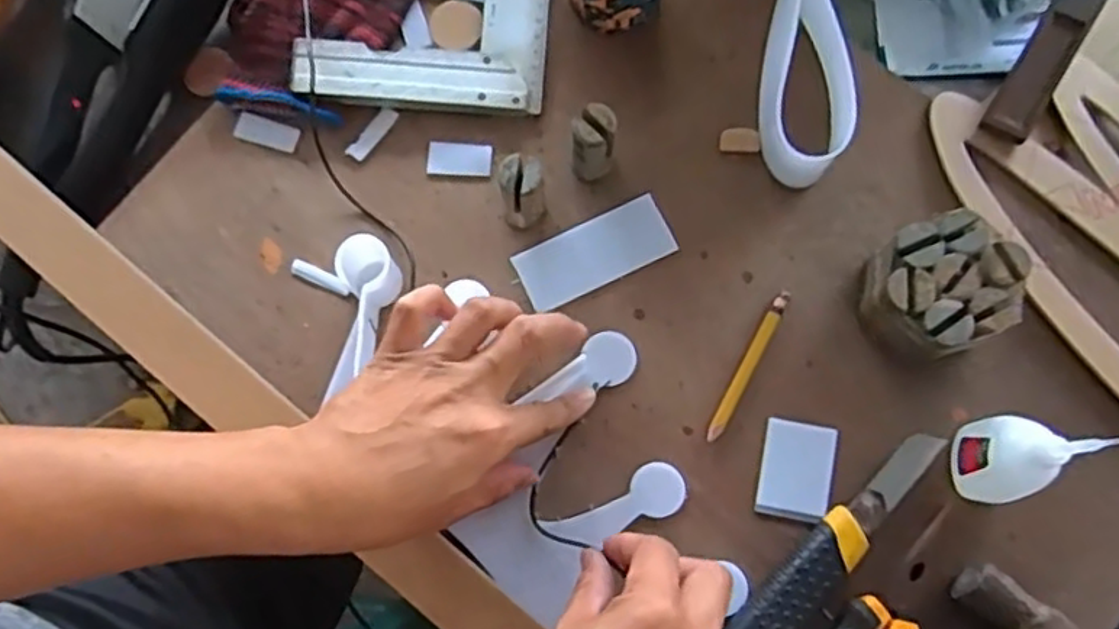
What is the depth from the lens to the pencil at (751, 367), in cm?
47.9
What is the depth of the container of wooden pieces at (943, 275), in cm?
45.9
